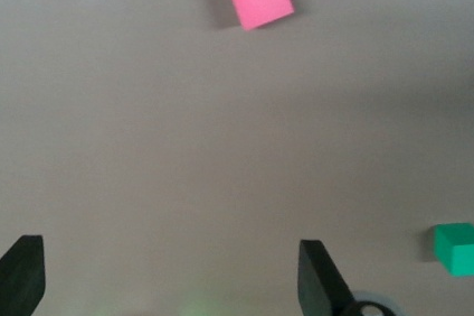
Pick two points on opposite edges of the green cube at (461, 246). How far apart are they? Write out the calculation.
Physical span ≈ 7.1 cm
Endpoints: (461, 223), (461, 276)
Span in pixels = 276 - 223 = 53 px
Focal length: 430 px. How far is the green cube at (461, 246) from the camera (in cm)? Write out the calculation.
Depth = focal length · physical span / span in pixels = 430 · 7.1 / 53 = 57.6 cm
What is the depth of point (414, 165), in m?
0.600
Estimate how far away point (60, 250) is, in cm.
66.2
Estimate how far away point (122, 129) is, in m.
0.601
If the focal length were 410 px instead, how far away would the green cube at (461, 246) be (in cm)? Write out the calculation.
Depth = focal length · physical span / span in pixels = 410 · 7.1 / 53 = 54.9 cm
